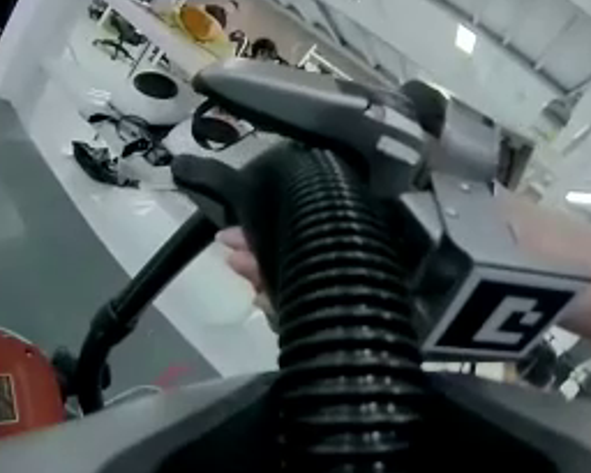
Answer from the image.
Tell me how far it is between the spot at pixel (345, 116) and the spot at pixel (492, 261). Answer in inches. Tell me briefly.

About 3.3 inches apart.

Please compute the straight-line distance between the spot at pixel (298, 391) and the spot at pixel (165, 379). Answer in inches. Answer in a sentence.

The distance is about 40.6 inches.

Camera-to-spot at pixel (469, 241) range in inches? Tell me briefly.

4.3 inches, roughly.

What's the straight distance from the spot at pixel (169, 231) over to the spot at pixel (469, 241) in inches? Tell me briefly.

Just about 71.9 inches.

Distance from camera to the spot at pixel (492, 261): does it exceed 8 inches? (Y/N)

N

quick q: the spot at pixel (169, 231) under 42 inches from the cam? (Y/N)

N

